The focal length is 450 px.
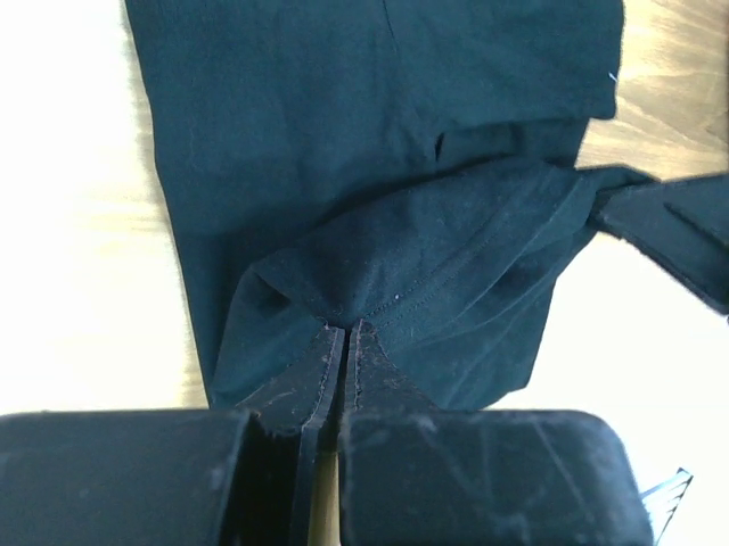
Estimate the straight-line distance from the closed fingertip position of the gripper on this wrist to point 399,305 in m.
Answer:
0.053

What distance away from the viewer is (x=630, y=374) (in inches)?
17.39

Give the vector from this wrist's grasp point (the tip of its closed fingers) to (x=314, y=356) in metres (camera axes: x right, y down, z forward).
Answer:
(-0.007, 0.002, -0.043)

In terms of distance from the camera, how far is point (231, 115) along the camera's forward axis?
0.170m

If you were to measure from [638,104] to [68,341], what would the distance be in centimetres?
34.6

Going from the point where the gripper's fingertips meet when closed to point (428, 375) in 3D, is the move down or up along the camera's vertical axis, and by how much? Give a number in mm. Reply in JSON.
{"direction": "down", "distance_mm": 41}

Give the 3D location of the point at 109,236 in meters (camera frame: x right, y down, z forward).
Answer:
(-0.097, -0.016, 0.166)

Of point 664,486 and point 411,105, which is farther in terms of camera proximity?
point 664,486

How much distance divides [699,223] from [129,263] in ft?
0.803

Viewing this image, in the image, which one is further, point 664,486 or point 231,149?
point 664,486

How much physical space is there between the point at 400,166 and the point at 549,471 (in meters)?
0.197

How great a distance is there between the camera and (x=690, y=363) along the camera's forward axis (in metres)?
0.512

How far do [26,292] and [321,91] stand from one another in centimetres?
13.6

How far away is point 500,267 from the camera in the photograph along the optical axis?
22.5 cm

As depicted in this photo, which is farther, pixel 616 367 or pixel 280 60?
pixel 616 367

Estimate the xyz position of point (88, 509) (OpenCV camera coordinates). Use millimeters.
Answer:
(-19, 15, 30)

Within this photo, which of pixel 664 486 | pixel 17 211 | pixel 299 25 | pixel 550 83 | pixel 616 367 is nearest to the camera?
pixel 17 211

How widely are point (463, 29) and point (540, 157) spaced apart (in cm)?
8.7

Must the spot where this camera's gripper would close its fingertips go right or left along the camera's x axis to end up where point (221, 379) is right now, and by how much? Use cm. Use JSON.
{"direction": "left", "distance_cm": 6.0}

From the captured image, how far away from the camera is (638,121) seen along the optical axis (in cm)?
29.6

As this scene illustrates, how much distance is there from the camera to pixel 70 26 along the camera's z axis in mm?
138

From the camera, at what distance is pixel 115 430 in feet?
0.108

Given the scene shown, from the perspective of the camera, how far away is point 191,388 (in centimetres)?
20.7

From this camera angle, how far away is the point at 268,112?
17.7 cm

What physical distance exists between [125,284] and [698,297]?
0.241 metres

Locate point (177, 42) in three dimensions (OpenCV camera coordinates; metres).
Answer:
(-0.066, -0.082, 0.152)

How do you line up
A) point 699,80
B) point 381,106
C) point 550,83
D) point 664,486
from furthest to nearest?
point 664,486 → point 699,80 → point 550,83 → point 381,106
